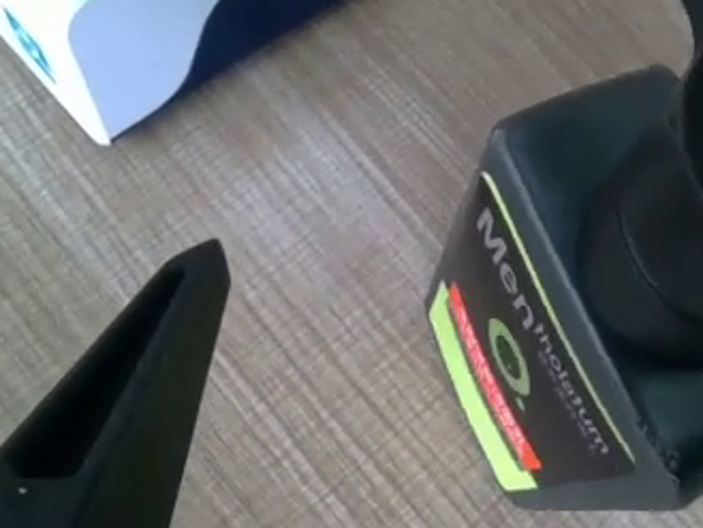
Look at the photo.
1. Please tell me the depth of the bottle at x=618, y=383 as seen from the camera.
About 8.5 cm.
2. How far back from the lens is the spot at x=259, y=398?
Maybe 18.1 cm.
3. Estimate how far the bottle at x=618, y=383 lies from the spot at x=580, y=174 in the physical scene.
The distance is about 2.8 cm.
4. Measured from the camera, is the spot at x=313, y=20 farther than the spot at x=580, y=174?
Yes
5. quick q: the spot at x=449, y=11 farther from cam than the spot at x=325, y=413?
Yes
